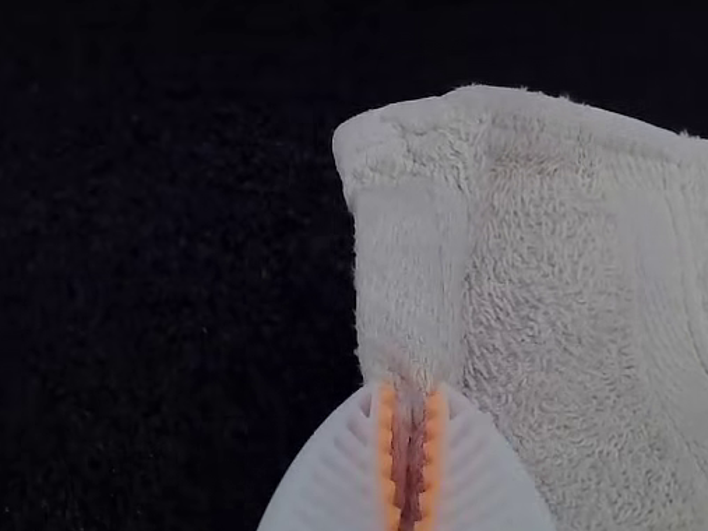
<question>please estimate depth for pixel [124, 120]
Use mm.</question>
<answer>~197 mm</answer>
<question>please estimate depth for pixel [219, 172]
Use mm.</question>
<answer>~192 mm</answer>
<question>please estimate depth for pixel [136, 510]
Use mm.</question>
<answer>~161 mm</answer>
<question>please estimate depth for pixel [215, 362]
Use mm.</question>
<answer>~175 mm</answer>
